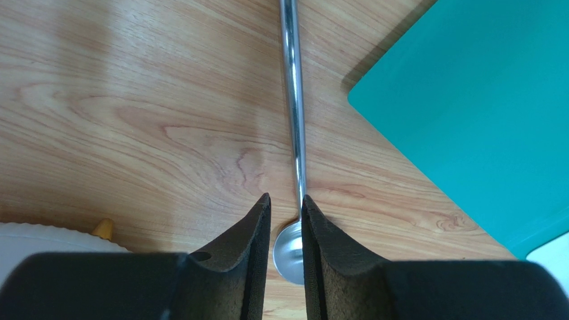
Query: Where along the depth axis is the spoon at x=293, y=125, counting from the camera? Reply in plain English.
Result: It's about 0.145 m away.
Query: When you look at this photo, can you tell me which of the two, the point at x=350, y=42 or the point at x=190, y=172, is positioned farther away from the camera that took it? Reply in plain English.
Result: I think the point at x=190, y=172.
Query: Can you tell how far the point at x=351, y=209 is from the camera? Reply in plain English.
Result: About 0.200 m.
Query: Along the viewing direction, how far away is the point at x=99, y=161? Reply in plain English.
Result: Around 0.144 m.
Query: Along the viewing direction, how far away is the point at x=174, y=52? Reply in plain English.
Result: Approximately 0.119 m.
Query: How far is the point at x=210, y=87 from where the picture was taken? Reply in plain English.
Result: 0.130 m, roughly.
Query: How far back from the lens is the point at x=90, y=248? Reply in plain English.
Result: 0.147 m or so.
